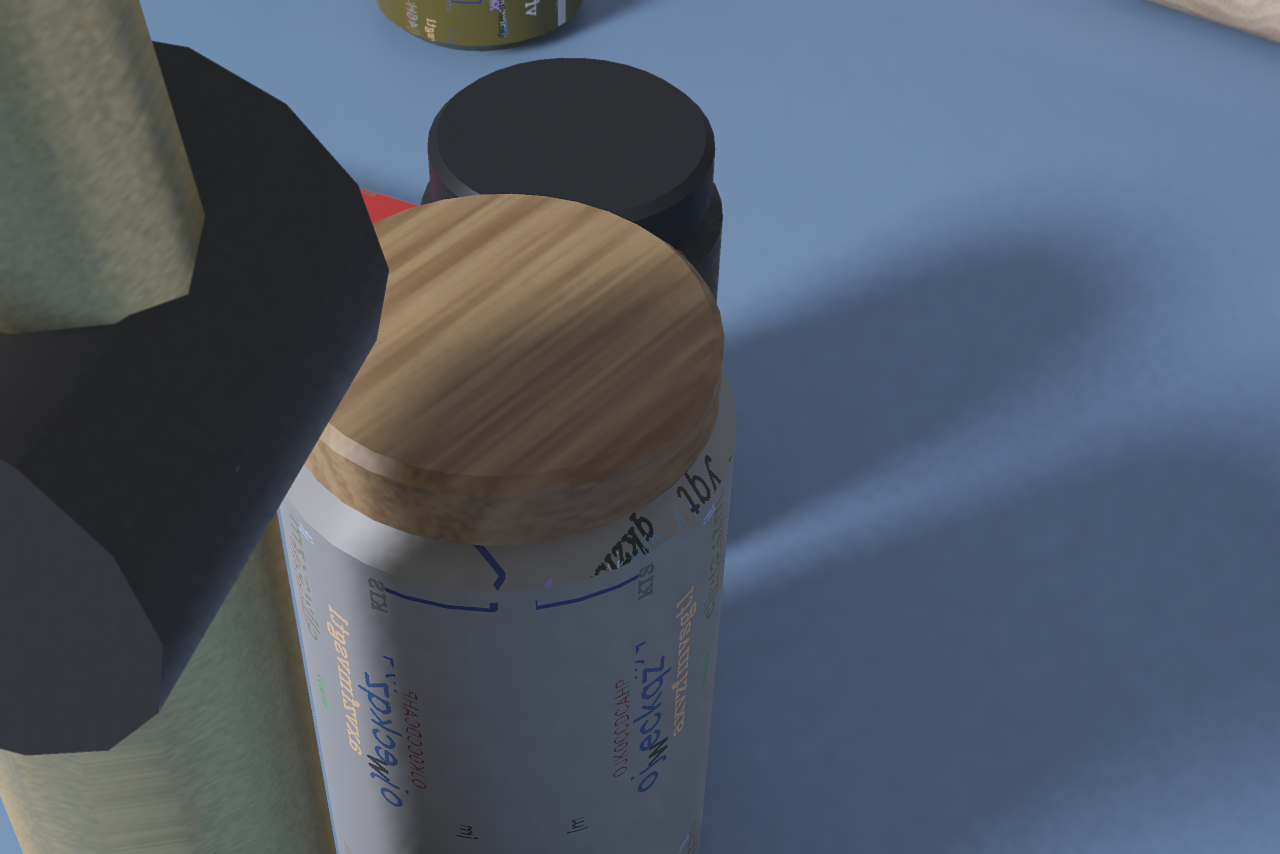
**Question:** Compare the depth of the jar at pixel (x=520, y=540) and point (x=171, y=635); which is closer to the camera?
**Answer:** Point (x=171, y=635) is in front.

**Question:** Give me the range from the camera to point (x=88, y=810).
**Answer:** Approximately 22.0 cm.

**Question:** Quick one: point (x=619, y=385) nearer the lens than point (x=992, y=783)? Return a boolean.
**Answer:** True

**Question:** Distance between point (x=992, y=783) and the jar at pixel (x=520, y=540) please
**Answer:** roughly 17.7 cm

